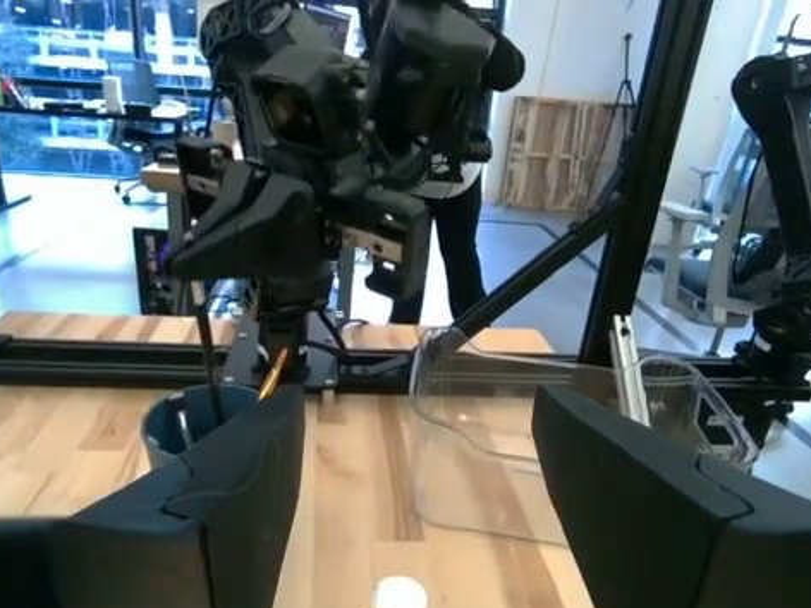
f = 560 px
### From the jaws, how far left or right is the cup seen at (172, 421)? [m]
The TCP must translate sideways to align with the cup seen at (172, 421), by 0.146 metres to the left.

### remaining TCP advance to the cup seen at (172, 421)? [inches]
The forward offset of the cup seen at (172, 421) from the gripper's fingertips along the tool axis is 9.1 inches.

